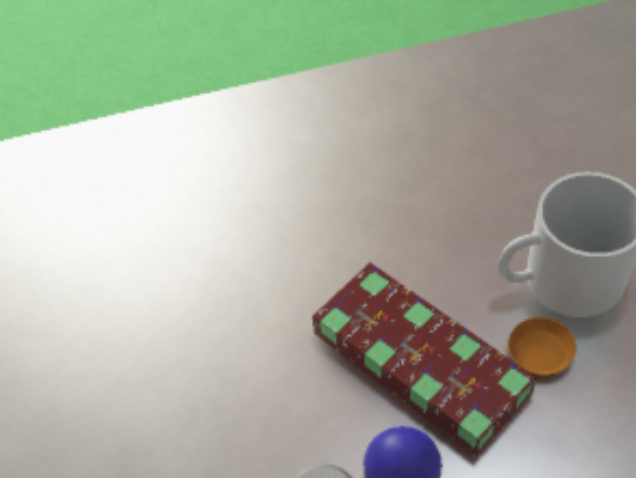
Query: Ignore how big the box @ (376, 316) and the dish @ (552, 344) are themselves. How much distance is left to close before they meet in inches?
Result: 0.4 inches
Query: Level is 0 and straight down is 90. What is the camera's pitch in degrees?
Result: 52°
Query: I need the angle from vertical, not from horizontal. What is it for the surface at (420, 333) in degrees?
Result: 90°
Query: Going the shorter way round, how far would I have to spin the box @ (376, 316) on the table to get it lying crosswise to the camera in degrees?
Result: 43°
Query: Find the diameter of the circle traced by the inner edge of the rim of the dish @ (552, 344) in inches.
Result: 2.4 inches
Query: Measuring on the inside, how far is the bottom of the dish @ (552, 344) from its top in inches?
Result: 0.4 inches
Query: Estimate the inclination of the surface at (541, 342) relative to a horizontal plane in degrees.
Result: 1°
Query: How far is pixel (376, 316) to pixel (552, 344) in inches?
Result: 6.6 inches
